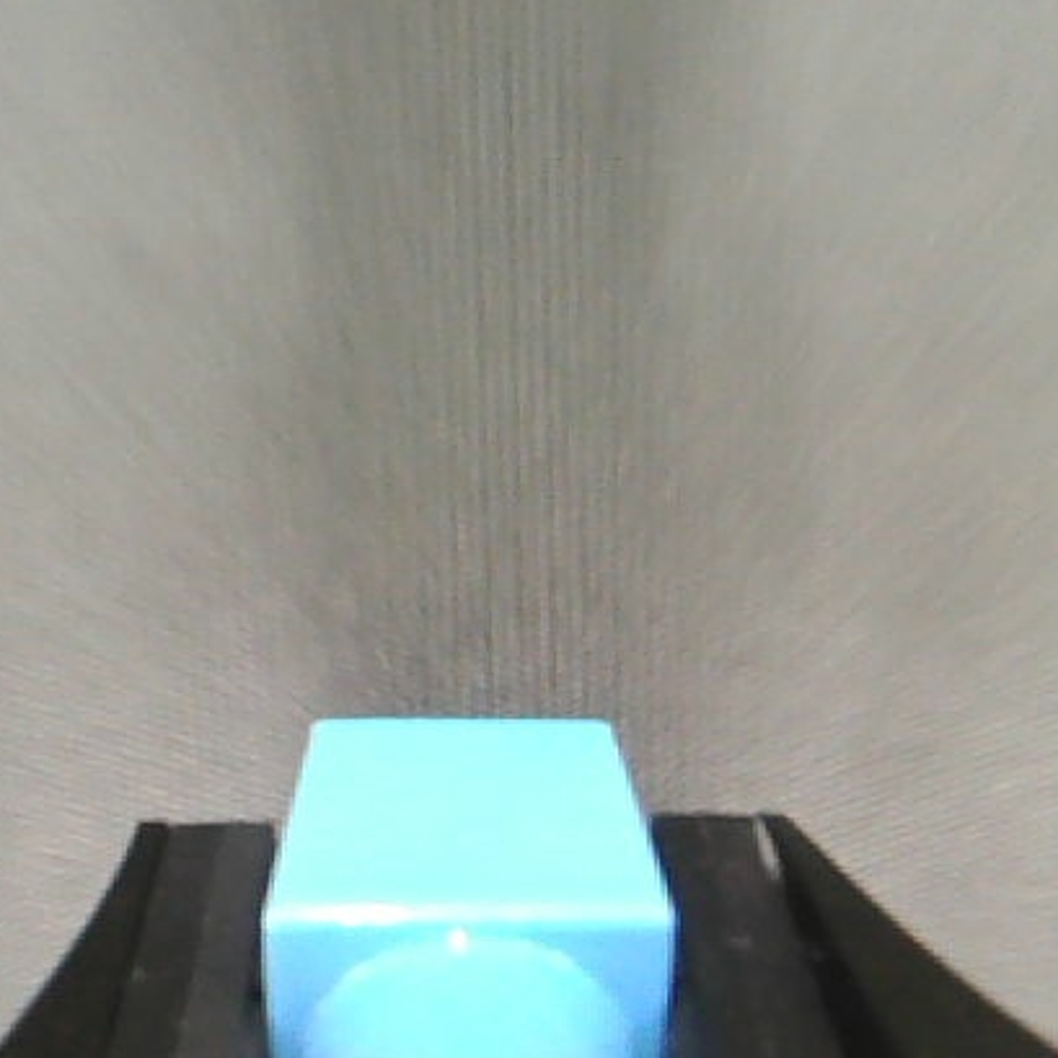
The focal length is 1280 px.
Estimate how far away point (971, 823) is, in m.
0.198
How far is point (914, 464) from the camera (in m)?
0.191
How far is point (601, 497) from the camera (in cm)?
19.0
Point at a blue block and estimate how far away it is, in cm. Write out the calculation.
Position in the image: (472, 922)
Edge pixels: (265, 975), (671, 975)
Span in pixels = 671 - 265 = 406 px
True span ≈ 2.7 cm
Depth = focal length * true span / span in pixels = 1280 * 2.7 / 406 = 8.5 cm
